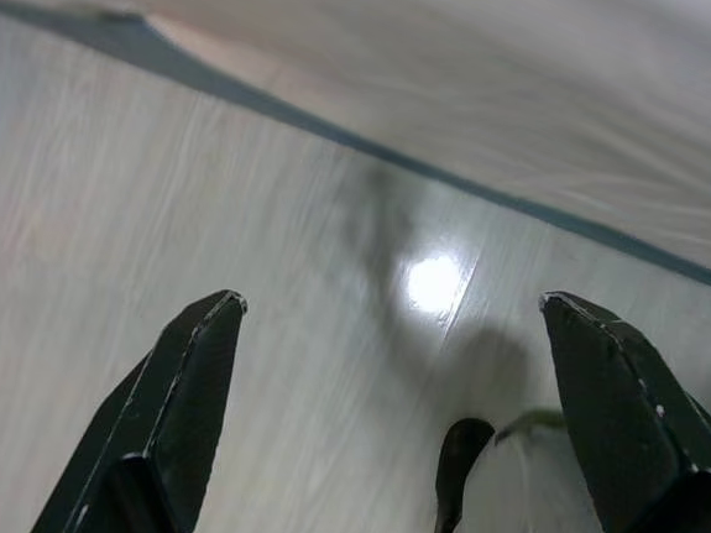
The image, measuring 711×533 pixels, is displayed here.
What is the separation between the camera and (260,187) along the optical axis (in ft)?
2.027

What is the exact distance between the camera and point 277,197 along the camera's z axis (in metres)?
0.615

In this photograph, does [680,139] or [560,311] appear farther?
[680,139]

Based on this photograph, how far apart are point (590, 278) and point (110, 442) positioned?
591 mm

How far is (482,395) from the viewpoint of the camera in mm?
592

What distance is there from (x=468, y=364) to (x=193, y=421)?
1.785 ft

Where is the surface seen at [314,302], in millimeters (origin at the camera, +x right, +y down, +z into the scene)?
(-49, 43, 609)

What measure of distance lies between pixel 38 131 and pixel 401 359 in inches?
21.63

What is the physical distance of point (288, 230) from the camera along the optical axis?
2.010 feet

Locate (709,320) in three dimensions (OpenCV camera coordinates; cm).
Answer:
(39.7, 6.1, 55.9)

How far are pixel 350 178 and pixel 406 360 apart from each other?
0.746 ft

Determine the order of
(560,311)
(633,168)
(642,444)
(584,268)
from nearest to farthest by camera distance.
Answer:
(642,444)
(560,311)
(633,168)
(584,268)

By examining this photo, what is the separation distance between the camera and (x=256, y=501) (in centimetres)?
62.1

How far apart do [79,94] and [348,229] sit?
394 millimetres

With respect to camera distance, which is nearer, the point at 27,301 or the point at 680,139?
the point at 680,139

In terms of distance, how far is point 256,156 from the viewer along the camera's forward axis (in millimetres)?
620

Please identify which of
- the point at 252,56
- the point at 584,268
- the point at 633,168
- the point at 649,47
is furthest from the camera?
the point at 584,268

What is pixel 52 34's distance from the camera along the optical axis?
667 mm

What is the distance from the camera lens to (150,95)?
2.101 ft

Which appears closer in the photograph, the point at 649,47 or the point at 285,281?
the point at 649,47

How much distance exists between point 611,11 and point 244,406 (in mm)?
562

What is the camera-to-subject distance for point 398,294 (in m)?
0.600

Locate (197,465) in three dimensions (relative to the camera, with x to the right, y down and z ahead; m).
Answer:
(-0.024, 0.031, 0.079)
